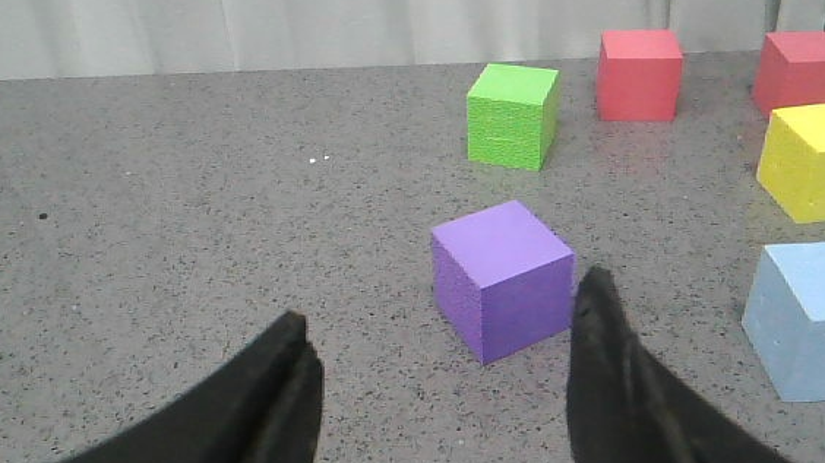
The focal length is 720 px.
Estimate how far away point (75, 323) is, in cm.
44.8
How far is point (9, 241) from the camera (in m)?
0.520
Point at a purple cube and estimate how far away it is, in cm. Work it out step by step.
Location: (503, 270)
Edges: (480, 212), (530, 343)
Span in the image = sqrt((530 - 480)^2 + (343 - 212)^2) = 140 px
True span: about 8.1 cm
Distance from the camera = focal length * true span / span in the image = 720 * 8.1 / 140 = 41.7 cm
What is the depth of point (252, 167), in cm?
59.1
